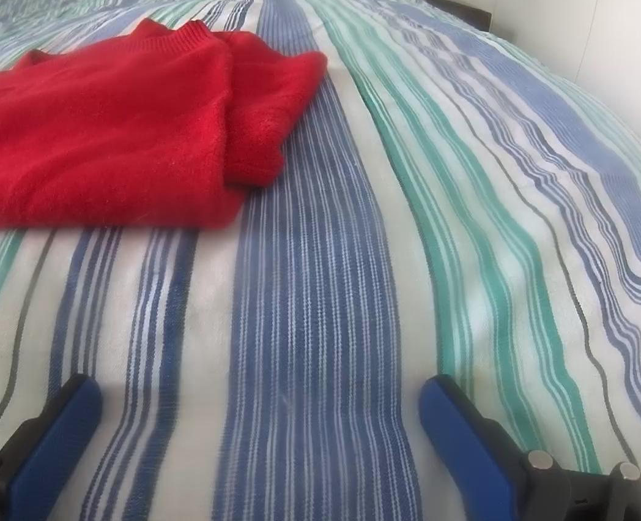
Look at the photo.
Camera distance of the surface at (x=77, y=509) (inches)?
2.3
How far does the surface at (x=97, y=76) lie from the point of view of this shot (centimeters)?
16.1
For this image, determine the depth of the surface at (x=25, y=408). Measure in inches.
2.7
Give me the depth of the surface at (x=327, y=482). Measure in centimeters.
7.4
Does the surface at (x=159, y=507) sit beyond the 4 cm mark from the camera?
Yes
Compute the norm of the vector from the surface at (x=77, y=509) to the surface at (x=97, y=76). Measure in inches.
7.9
